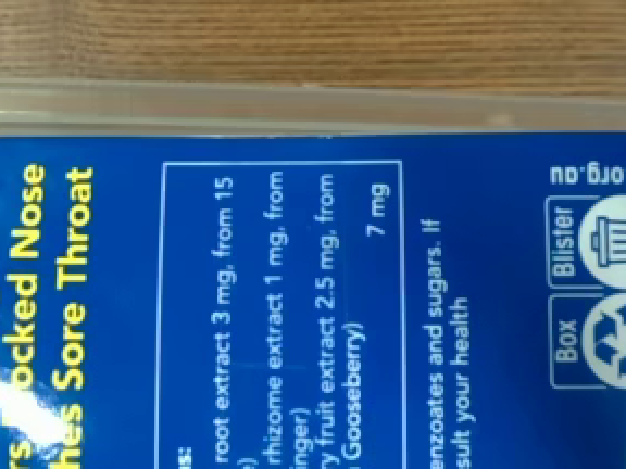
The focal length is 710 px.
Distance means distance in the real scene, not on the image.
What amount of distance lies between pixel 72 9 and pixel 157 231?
13.8cm

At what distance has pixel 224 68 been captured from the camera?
187mm

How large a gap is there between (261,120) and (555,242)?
0.130m

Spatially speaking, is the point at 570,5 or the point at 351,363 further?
the point at 570,5

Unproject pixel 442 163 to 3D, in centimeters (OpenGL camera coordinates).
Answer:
(1.3, 0.7, -7.0)

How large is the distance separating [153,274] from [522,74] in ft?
0.499

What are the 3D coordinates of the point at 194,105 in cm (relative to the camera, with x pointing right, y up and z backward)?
(-3.1, 3.4, -18.7)

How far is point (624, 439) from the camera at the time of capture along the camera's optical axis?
6.6 centimetres

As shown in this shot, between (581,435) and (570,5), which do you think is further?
(570,5)

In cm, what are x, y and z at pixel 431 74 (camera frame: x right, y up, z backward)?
(3.2, 4.3, -19.1)

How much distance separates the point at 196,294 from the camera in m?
0.067

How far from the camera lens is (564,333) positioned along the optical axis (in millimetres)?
67

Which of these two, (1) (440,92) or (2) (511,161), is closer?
(2) (511,161)

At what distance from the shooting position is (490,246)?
0.068 m

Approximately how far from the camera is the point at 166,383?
0.066 meters

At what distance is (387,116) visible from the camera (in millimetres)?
191

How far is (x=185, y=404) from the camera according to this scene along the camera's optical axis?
0.066 metres

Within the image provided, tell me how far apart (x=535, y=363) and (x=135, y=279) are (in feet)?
0.127

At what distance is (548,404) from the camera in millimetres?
66

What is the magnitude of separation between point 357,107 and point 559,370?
133 millimetres

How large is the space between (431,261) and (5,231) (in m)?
0.041
